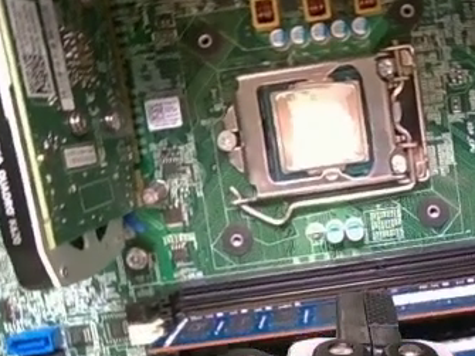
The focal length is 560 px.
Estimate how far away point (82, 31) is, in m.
0.17
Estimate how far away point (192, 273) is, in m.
0.21
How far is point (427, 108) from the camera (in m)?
0.21
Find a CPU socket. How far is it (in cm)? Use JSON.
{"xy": [326, 132], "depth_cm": 20.5}
